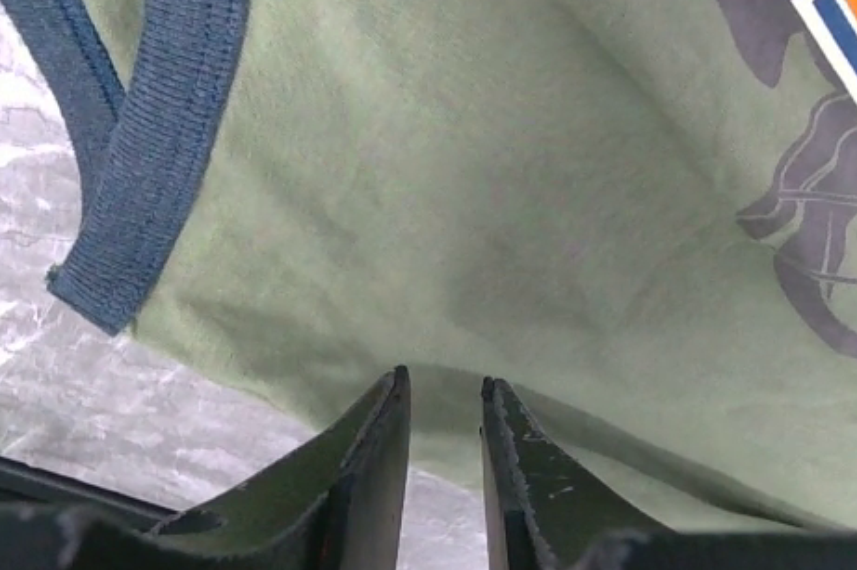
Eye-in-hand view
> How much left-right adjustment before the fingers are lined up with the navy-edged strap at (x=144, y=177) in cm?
6 centimetres to the left
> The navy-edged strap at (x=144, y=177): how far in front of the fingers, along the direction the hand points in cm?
3 centimetres
